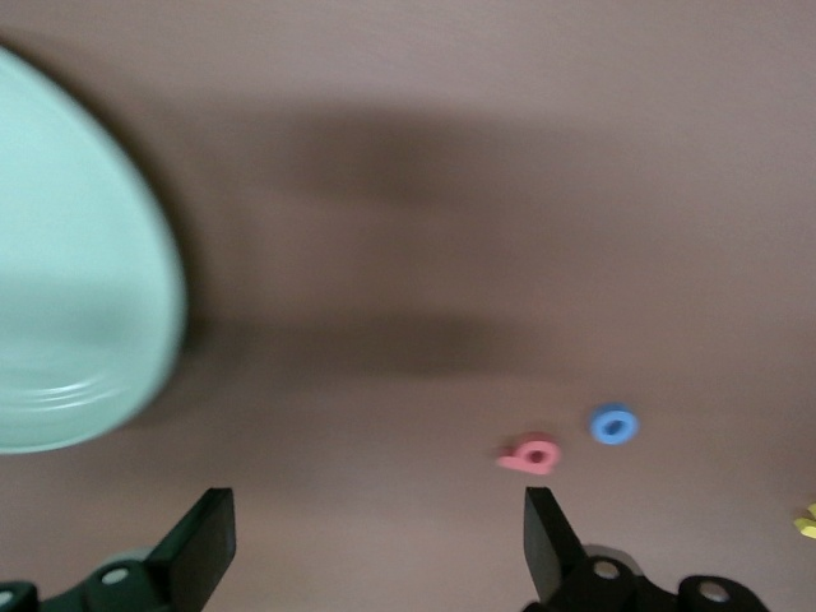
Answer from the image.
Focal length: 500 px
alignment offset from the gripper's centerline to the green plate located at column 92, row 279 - 139 mm left and 71 mm up
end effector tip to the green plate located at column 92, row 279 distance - 172 mm
